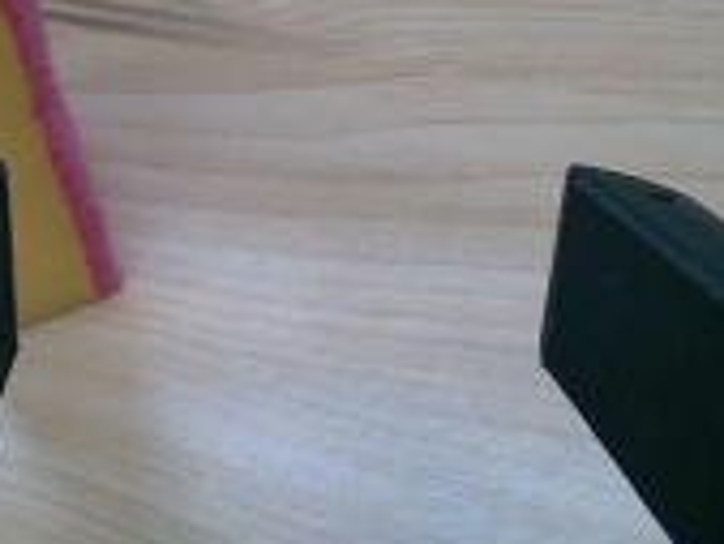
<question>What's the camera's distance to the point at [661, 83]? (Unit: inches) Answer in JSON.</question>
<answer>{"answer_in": 8.5}</answer>
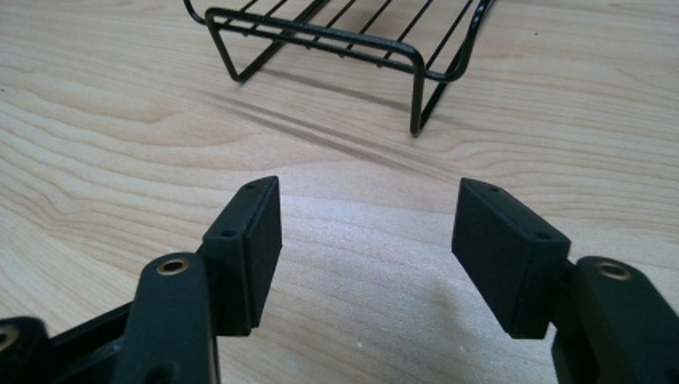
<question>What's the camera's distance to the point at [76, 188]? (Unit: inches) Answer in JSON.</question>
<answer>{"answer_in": 6.7}</answer>
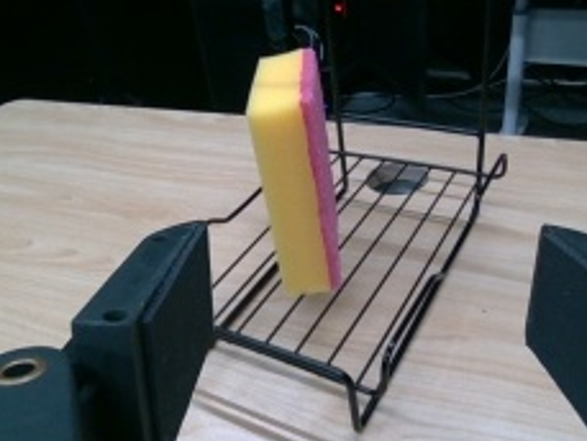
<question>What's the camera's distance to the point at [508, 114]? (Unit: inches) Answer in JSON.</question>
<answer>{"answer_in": 61.3}</answer>
